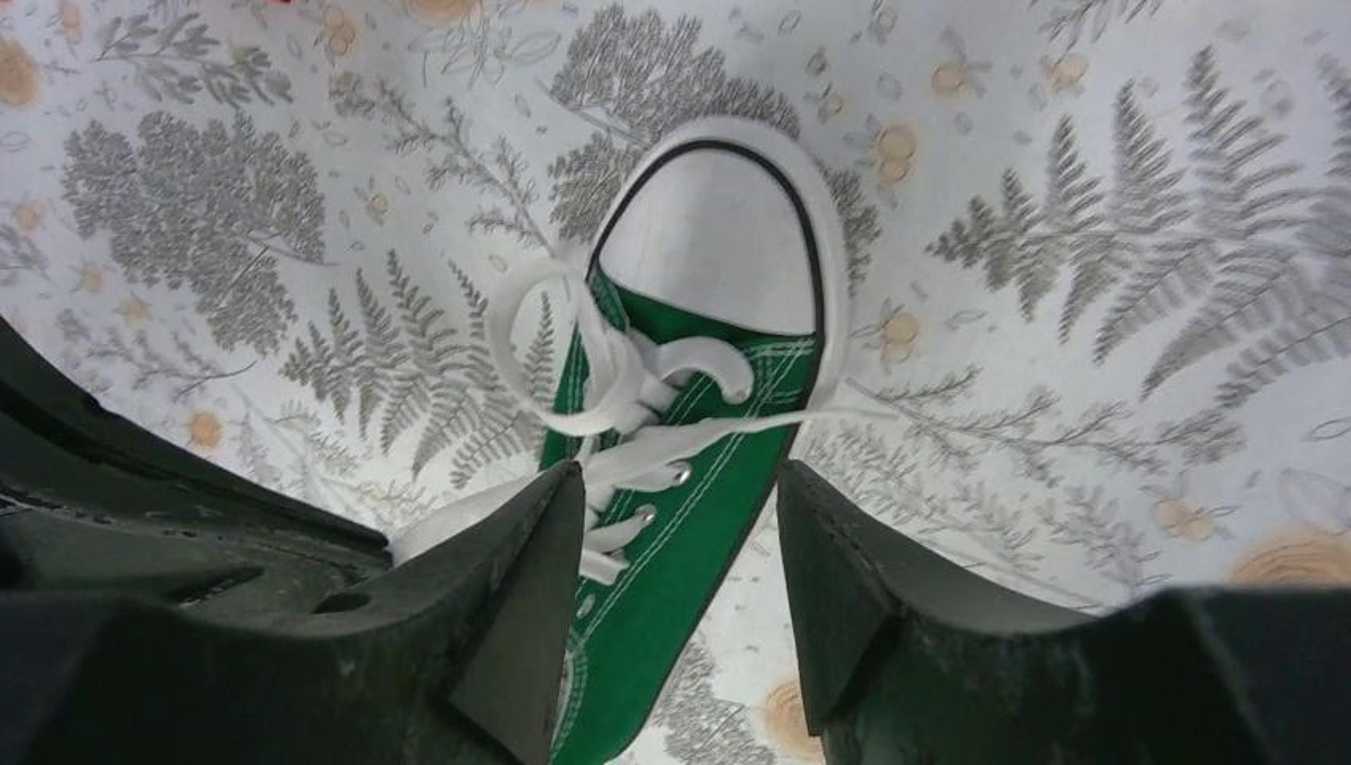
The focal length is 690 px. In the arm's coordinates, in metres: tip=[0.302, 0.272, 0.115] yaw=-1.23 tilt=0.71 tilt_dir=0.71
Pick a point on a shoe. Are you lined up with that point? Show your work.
Shoe: at (706, 357)
Where the gripper would land if lowered vertically: (746, 401)
Gap right in the image ≈ -0.012 m
Gap up in the image ≈ 0.015 m
Image right, in the arm's axes = (cos(yaw), sin(yaw)) = (cos(-1.23), sin(-1.23)) = (0.334, -0.942)
Image up, in the arm's axes = (-sin(yaw), cos(yaw)) = (0.942, 0.334)
Move = gap right × image right + gap up × image up = -0.012 × (0.334, -0.942) + 0.015 × (0.942, 0.334) = (0.010, 0.016) m
Goal = tip + move = (0.302, 0.272) + (0.010, 0.016) = (0.312, 0.288) m
Distance to move = √(0.010² + 0.016²) = 0.019 m
Lined up (within 0.02 m)? 0.019 < 0.02, so yes
